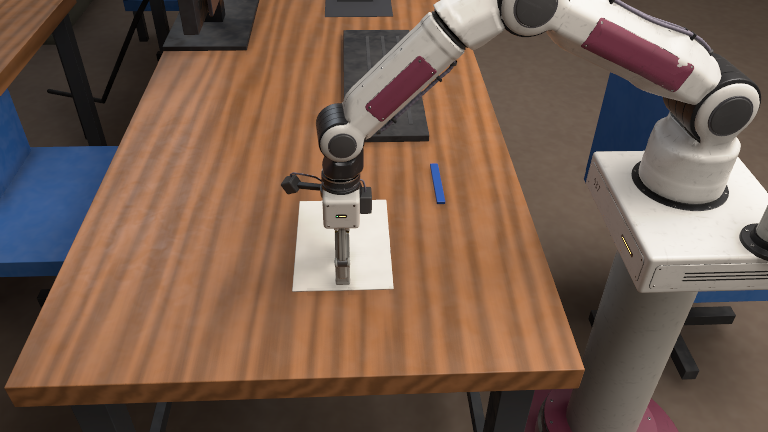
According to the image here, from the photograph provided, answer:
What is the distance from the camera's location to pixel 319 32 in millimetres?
2036

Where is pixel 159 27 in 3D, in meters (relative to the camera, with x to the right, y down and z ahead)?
(-0.879, -0.738, 2.603)

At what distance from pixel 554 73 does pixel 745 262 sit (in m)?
2.55

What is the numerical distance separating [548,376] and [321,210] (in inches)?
21.90

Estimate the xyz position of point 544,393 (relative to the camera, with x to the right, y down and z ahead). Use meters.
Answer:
(0.447, 0.494, 1.850)

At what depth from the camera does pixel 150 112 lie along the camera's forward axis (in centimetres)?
165.2

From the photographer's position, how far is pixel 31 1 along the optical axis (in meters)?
2.19

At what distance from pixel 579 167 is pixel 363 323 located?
1.91 meters

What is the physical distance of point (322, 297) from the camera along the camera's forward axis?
46.02 inches

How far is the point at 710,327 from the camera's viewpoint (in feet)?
6.92

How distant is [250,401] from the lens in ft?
6.14

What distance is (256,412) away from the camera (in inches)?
72.57

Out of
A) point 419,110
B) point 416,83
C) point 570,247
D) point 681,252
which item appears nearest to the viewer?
point 416,83

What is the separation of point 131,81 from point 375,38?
1843 millimetres

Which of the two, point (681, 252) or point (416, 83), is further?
point (681, 252)

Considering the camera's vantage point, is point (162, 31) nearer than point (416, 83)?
No

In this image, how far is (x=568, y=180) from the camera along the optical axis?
2.72 meters

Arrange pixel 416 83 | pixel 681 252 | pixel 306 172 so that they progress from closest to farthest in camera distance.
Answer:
1. pixel 416 83
2. pixel 681 252
3. pixel 306 172

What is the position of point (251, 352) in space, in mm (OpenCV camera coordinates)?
(-214, 220, 1072)

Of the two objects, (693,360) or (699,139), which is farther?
(693,360)

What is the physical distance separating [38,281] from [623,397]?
1857 mm

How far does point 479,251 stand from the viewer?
1.27m

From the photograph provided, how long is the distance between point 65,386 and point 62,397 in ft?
0.10
